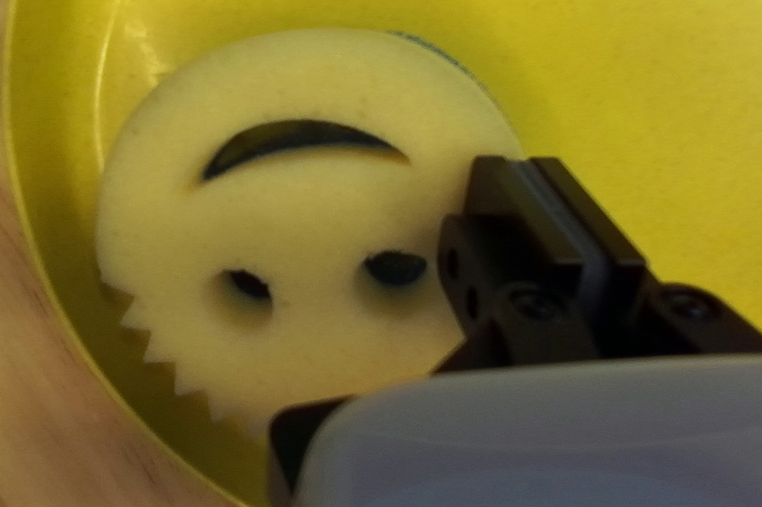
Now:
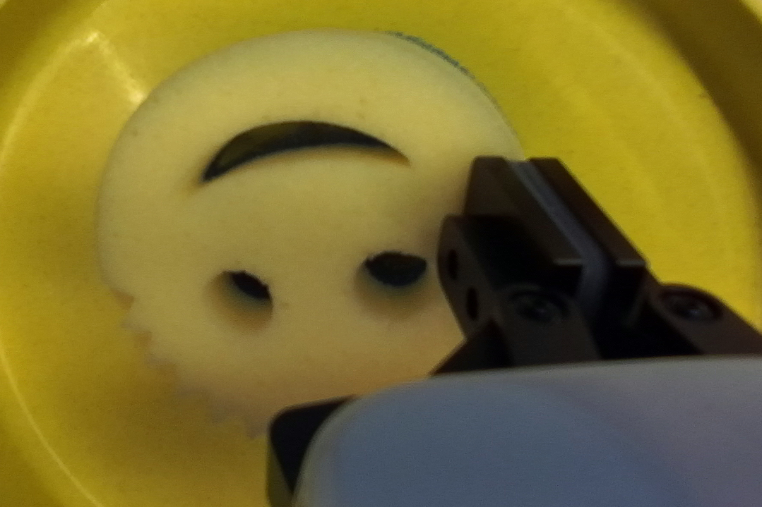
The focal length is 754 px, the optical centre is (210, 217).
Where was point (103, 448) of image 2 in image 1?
hidden
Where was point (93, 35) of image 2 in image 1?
out of view
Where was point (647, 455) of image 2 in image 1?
on the gripper
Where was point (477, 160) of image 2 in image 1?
on the gripper
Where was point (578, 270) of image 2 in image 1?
on the gripper
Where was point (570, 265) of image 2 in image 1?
on the gripper
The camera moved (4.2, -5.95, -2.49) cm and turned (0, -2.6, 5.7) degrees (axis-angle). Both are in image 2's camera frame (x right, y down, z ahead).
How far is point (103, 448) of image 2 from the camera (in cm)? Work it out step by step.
Match in image 1: hidden, so can't triangulate
Depth by eye: about 24.8 cm
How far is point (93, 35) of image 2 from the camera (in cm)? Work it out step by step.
Match in image 1: out of view, so can't triangulate
Depth by eye: about 21.0 cm
